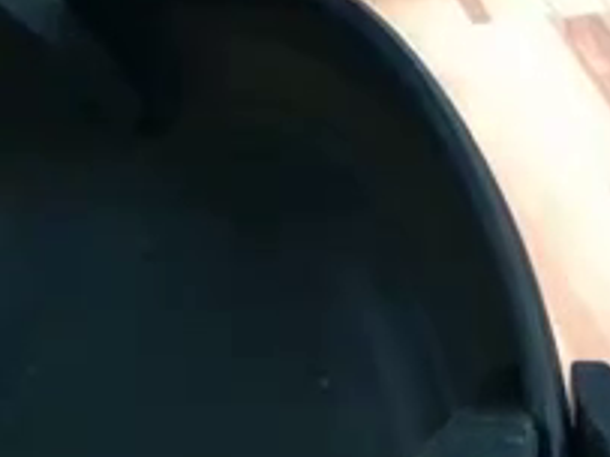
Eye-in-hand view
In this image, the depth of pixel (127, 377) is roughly 0.181 meters.
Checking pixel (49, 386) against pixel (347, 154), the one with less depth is pixel (347, 154).
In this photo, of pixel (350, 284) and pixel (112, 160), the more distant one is pixel (112, 160).
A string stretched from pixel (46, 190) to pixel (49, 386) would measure 0.039 meters.
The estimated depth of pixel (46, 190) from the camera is 0.202 meters.
